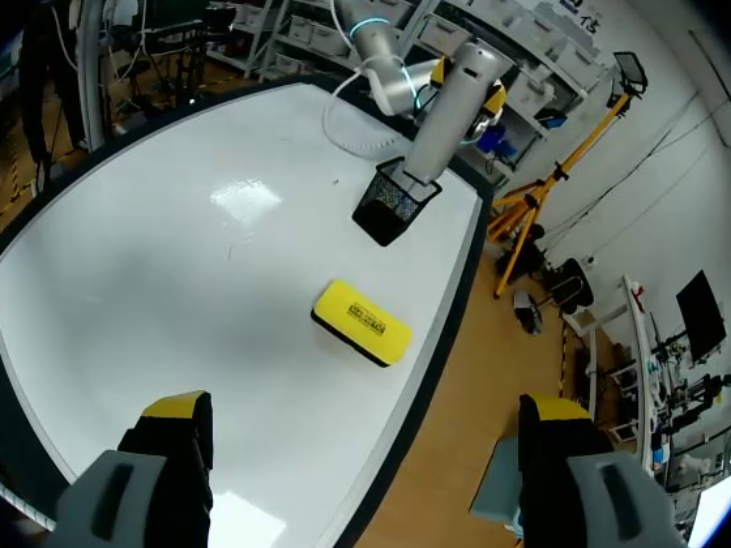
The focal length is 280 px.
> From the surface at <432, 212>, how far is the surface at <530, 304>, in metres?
About 1.73 m.
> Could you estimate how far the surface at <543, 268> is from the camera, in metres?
About 2.28 m.
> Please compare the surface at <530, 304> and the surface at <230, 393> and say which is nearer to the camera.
The surface at <230, 393>.
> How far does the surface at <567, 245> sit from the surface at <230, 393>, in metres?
About 2.86 m.
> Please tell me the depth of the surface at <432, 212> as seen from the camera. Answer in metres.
About 0.50 m.
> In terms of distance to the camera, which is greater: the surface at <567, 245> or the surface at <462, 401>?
The surface at <567, 245>.
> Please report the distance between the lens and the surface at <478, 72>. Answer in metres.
About 0.21 m.
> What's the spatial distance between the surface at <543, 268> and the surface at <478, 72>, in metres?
About 2.64 m.
